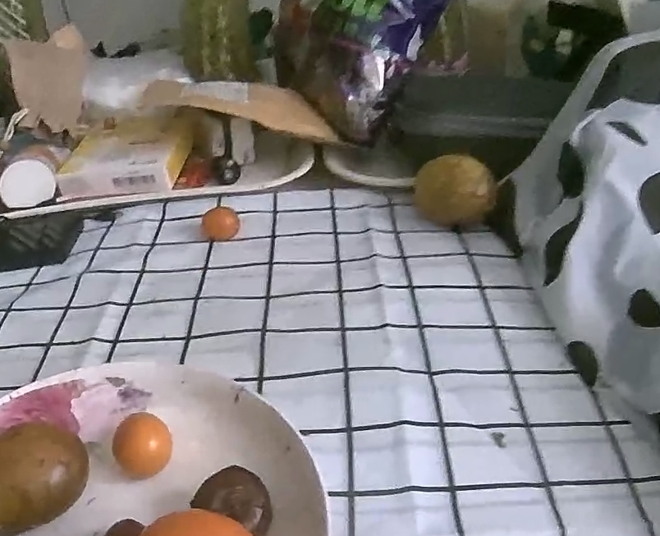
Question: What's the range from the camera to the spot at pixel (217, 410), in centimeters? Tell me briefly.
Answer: The spot at pixel (217, 410) is at a depth of 27.9 centimeters.

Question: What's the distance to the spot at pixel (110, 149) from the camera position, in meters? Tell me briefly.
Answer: From the lens, the spot at pixel (110, 149) is about 0.551 meters away.

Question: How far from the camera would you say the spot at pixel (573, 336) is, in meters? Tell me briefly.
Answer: The spot at pixel (573, 336) lies at roughly 0.343 meters from the camera.

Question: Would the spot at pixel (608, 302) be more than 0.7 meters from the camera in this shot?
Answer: nope

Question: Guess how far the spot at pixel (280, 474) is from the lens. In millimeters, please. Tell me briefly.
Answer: From the lens, the spot at pixel (280, 474) is about 247 millimeters away.

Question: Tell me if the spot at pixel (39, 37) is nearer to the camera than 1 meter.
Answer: yep

